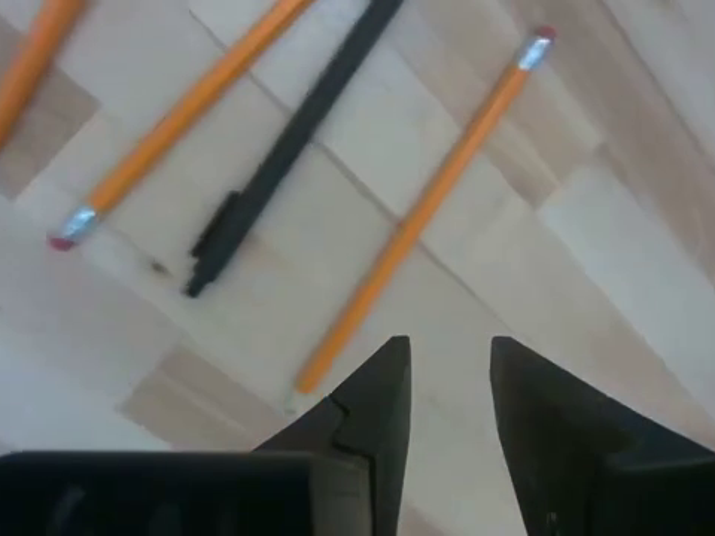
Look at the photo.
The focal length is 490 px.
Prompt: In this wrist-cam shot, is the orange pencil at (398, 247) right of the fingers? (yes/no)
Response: No.

